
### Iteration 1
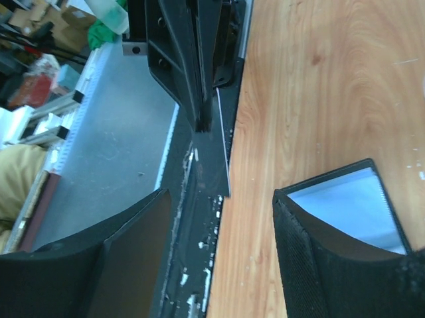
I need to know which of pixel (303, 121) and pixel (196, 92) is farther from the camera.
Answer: pixel (303, 121)
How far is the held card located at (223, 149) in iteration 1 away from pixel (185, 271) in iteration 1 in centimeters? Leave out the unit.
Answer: 22.0

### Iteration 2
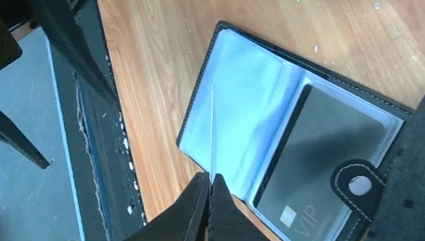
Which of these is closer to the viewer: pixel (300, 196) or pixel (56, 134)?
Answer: pixel (300, 196)
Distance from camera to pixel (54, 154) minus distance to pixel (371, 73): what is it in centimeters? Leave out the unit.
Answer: 28.8
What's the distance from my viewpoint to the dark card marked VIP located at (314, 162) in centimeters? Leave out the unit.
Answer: 21.3
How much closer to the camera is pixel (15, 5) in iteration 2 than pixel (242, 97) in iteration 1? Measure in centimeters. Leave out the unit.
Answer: 18.9

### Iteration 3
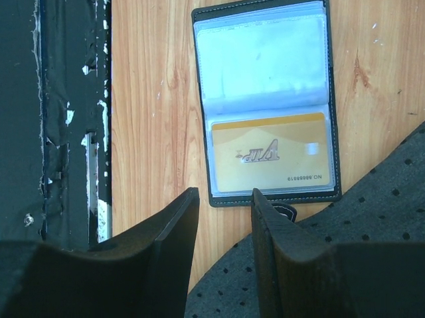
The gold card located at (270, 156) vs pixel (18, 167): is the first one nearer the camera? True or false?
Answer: true
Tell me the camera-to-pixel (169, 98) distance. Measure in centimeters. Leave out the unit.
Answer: 24.0

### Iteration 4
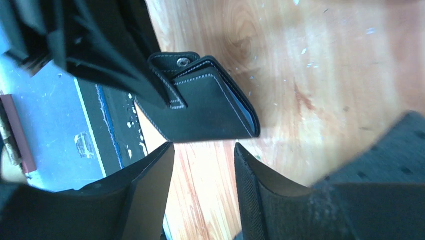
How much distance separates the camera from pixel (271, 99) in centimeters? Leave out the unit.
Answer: 18.1
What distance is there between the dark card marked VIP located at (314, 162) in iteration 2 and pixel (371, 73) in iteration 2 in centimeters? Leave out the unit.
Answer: 5.6
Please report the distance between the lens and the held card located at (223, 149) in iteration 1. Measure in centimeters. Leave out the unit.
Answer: 18.9
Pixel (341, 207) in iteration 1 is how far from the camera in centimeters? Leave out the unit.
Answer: 26.0
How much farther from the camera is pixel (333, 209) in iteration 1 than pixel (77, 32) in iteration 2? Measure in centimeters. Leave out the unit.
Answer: 4.4
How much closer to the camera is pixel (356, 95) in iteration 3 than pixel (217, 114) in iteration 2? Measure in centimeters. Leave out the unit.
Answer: 6.4
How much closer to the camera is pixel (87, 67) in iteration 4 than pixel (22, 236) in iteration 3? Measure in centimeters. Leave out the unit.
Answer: 12.0
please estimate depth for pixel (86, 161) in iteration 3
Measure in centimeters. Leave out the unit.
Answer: 26.5
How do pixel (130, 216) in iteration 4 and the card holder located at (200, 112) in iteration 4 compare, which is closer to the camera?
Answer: pixel (130, 216) in iteration 4
